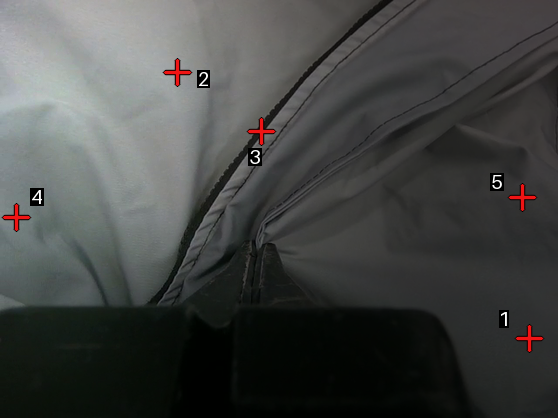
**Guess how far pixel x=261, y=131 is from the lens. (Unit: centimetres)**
Approx. 15.4 cm

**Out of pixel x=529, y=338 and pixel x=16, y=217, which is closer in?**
Pixel x=16, y=217

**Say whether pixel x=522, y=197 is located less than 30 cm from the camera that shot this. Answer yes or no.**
Yes

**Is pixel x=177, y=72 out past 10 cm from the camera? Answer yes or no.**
Yes

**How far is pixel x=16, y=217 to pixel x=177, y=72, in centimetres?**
Approx. 8.8 cm

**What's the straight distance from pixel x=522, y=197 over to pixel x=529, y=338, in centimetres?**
Approx. 6.7 cm

